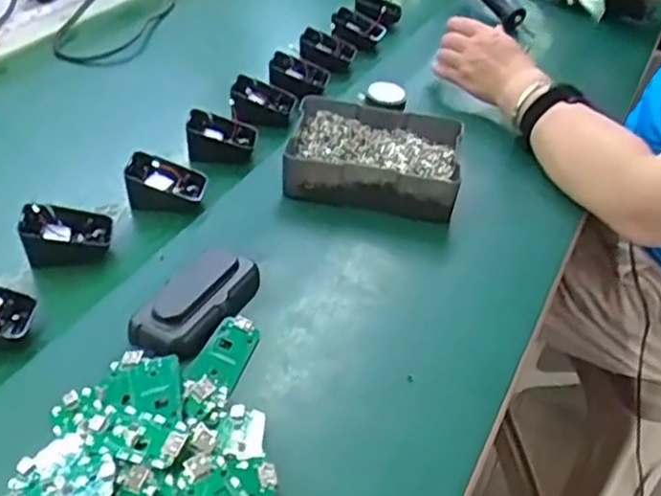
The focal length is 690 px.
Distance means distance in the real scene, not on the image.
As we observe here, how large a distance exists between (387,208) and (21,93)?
1.536ft

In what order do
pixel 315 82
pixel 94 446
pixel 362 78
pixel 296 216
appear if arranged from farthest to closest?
1. pixel 362 78
2. pixel 315 82
3. pixel 296 216
4. pixel 94 446

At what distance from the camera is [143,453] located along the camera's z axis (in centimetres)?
40.3

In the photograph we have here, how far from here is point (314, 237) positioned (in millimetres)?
615

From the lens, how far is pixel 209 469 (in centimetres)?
40.2

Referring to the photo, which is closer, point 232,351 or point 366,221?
point 232,351

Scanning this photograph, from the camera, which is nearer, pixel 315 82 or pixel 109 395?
pixel 109 395

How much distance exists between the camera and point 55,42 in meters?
0.880

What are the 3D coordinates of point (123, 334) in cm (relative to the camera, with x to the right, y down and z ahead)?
(-14.6, 6.1, 49.3)

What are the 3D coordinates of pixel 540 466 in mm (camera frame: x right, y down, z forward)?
(412, 428, 1351)

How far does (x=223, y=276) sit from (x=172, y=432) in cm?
14.5

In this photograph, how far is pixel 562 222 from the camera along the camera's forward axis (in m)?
0.656

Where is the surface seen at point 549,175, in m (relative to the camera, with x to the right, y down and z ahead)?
(0.221, -0.073, 0.695)

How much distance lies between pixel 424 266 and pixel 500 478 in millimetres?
689

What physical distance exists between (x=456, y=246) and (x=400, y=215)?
0.058 meters

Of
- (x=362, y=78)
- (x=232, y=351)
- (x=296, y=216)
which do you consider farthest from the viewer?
(x=362, y=78)

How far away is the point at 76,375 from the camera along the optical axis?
18.37 inches

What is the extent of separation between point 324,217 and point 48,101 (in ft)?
1.279

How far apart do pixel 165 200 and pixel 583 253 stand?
1.517ft

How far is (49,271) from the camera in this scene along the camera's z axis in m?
0.559

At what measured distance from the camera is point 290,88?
773 millimetres

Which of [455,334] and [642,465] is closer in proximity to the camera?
[455,334]

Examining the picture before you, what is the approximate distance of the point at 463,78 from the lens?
0.801 metres
